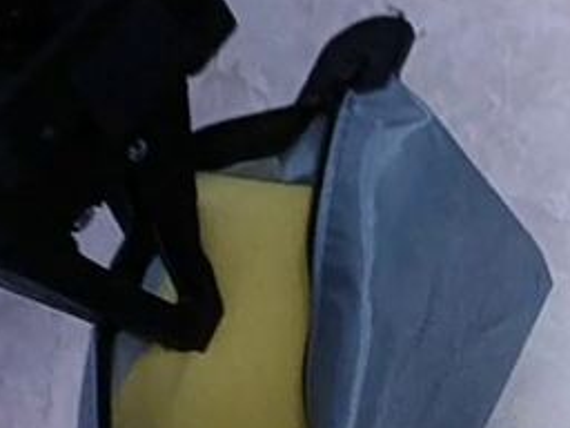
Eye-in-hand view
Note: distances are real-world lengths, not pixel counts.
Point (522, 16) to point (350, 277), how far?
0.158 metres
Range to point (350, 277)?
0.201 metres
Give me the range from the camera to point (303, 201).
0.211 metres
